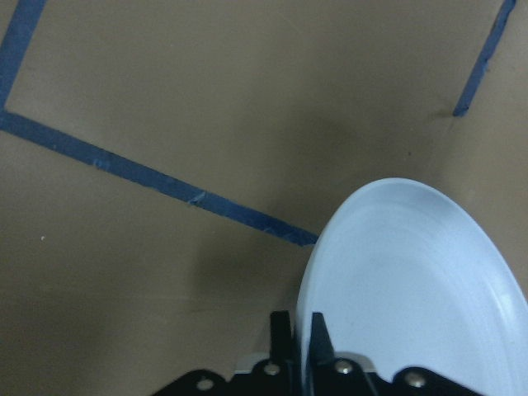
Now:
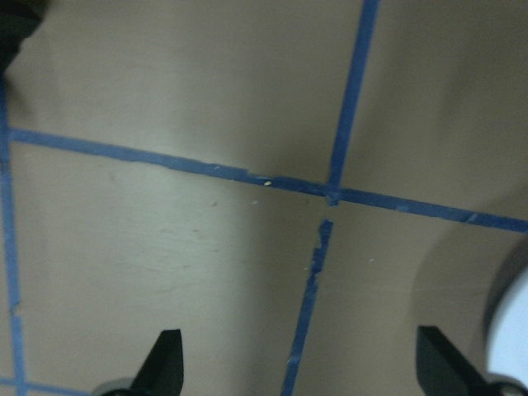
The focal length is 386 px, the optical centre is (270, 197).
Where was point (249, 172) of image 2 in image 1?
out of view
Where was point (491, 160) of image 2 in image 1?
[224, 121]
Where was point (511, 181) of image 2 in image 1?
[249, 155]
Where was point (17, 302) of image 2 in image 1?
out of view
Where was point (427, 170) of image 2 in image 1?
[139, 116]
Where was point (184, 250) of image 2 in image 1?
out of view
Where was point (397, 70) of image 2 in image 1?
out of view
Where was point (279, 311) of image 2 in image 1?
out of view
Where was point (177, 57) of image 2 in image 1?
out of view
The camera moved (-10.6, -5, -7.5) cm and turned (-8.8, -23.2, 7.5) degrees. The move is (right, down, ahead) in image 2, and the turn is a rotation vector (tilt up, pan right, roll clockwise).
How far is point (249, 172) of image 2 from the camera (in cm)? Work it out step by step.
Same point in image 1: out of view, so can't triangulate
Estimated depth: about 28.4 cm
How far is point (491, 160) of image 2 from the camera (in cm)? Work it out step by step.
Same point in image 1: (224, 121)
Lens distortion: small
With the camera's turn undone = (224, 121) rotated by (8.8, 23.2, -7.5) degrees = (370, 49)
Disparity in x = 370 - 491 = -121 px
Pixels from centre = 370 - 270 = 100 px
Depth = (focal length * move right - pixels from centre * move ahead) / disparity = (386 * (-10.6) - 100 * (-7.5)) / (-121) = (-4091.6 - (-750)) / (-121) = -3341.6 / (-121) = 27.6 cm
